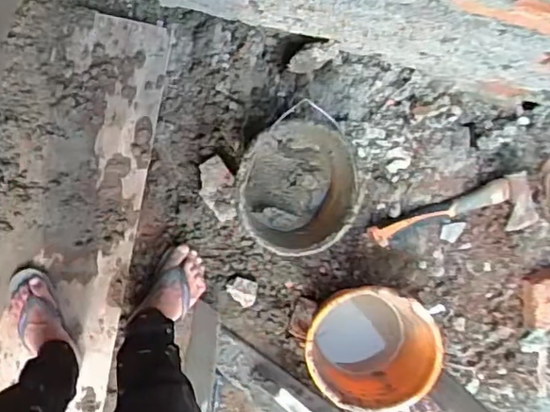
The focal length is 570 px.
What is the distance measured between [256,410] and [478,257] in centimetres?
57.1

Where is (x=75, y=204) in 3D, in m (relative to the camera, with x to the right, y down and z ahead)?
(-0.402, -0.003, 1.105)

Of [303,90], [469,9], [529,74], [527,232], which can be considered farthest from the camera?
[527,232]

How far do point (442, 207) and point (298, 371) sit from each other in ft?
1.50

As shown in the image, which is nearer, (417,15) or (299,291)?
(417,15)

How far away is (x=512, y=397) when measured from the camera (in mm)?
1412

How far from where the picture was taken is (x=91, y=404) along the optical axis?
119.6 centimetres

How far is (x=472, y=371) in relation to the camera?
4.504ft

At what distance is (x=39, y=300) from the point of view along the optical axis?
1088 mm

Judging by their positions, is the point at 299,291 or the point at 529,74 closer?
the point at 529,74

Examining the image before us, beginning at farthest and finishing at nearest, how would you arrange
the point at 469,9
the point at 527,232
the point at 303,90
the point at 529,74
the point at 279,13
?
the point at 527,232 → the point at 303,90 → the point at 529,74 → the point at 279,13 → the point at 469,9

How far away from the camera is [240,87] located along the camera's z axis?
3.655ft

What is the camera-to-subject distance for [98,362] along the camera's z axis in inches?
46.65

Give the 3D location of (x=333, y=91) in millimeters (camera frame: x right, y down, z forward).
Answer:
(109, -227, 1172)

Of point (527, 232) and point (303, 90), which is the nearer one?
point (303, 90)

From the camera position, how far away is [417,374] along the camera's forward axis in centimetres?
124.2

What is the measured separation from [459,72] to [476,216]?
312 millimetres

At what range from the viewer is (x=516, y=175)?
131.7cm

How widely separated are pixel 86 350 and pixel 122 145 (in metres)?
0.45

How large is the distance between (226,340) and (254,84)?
0.54m

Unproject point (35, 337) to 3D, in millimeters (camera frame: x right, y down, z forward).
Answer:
(-479, 267, 1085)

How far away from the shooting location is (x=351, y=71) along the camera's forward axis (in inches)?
46.65

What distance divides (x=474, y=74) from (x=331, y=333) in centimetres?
92.7
